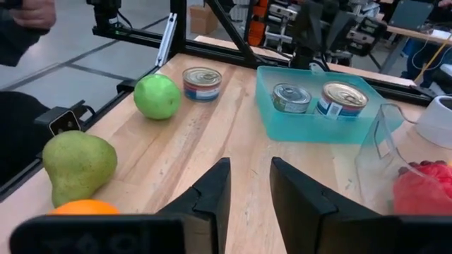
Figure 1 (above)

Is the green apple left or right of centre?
Left.
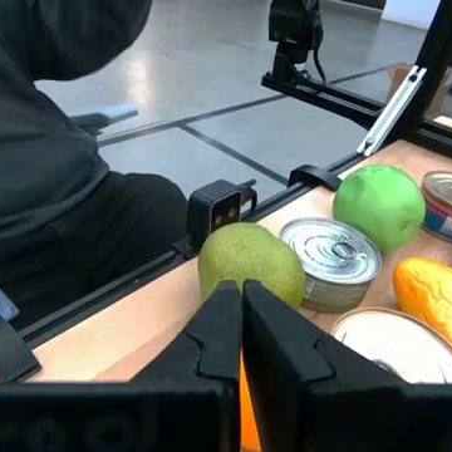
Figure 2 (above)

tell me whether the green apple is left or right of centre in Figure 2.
Right.
